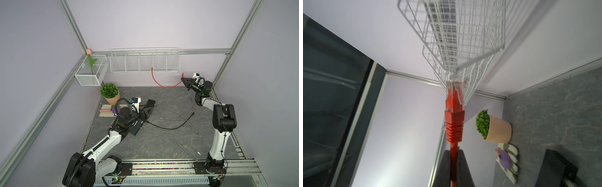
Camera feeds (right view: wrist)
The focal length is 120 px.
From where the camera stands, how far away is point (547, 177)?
1.033 feet

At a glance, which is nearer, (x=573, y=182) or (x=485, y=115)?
(x=573, y=182)

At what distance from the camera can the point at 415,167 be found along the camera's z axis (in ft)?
2.687

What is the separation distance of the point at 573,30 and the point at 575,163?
27.8 centimetres

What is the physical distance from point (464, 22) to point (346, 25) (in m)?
0.489

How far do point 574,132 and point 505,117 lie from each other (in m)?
0.453

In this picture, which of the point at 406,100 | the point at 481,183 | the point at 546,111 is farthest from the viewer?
the point at 406,100

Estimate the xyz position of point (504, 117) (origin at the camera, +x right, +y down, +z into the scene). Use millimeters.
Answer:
(335, 146, 748)

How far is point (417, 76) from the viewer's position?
3.013ft

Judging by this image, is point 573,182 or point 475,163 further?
point 475,163

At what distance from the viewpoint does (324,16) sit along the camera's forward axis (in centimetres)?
43.6

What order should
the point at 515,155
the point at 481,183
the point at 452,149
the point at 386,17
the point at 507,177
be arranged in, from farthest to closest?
the point at 481,183, the point at 507,177, the point at 515,155, the point at 386,17, the point at 452,149

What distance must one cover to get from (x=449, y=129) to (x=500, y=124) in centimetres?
61.4

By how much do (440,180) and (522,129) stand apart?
0.563m

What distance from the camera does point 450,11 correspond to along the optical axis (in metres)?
0.230

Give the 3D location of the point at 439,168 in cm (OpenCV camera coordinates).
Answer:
(-0.8, 4.4, 7.4)

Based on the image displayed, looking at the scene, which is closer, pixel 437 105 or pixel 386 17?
pixel 386 17

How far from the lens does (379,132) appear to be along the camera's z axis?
0.884 meters

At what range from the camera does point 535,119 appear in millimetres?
444

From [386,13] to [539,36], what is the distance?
1.342 feet

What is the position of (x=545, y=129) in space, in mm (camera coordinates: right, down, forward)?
(308, 111, 386)

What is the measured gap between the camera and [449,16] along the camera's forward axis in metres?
0.245

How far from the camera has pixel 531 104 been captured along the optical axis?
1.596 feet
